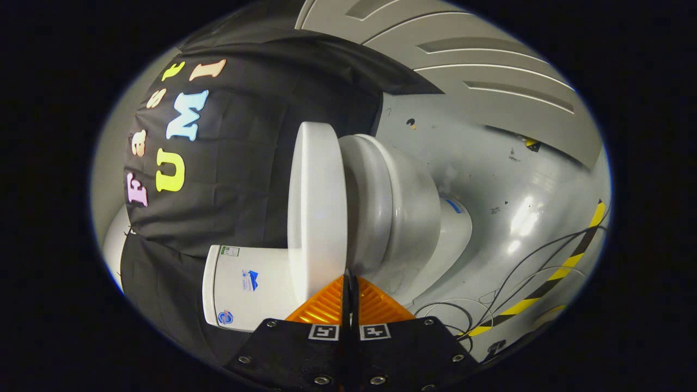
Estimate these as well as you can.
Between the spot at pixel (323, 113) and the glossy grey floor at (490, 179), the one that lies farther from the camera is the spot at pixel (323, 113).
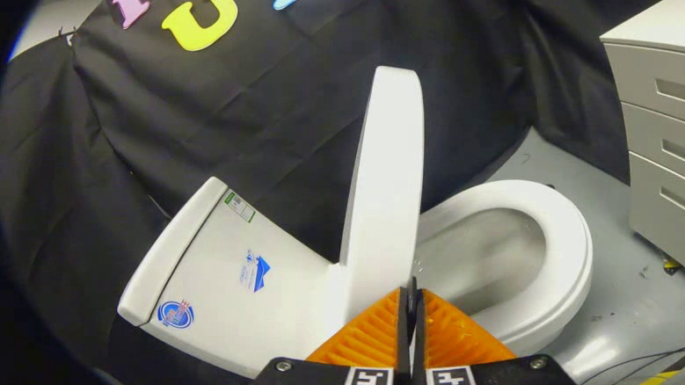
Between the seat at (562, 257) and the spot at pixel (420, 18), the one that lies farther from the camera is the spot at pixel (420, 18).
